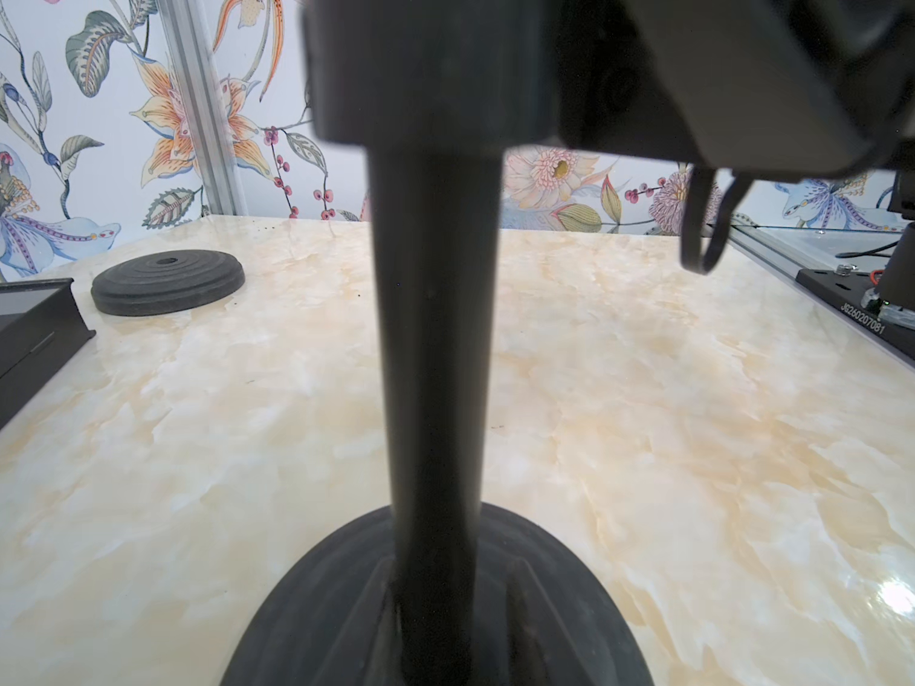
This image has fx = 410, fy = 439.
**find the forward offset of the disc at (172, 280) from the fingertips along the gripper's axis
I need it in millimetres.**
I'd say 253 mm.

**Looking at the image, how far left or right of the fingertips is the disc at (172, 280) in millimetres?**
Probably 225 mm left.

